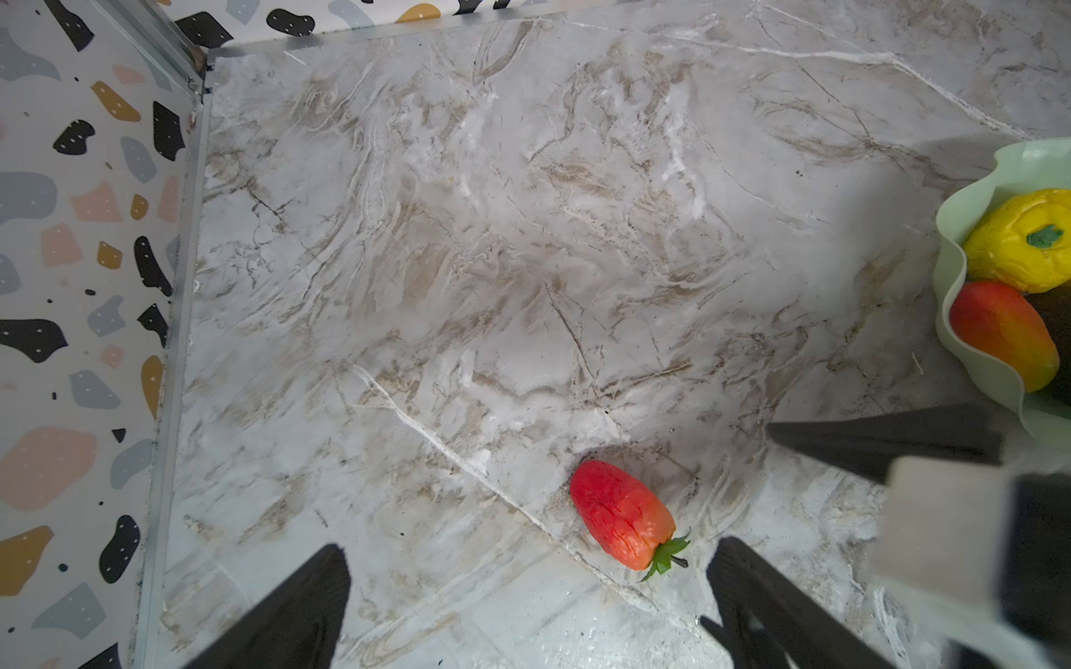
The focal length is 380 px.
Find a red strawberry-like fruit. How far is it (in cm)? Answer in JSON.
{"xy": [626, 517], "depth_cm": 24.7}
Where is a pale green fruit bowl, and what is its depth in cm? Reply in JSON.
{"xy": [965, 210], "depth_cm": 27.5}
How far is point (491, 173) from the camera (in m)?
0.362
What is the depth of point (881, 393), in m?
0.300
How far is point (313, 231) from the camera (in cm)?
35.7
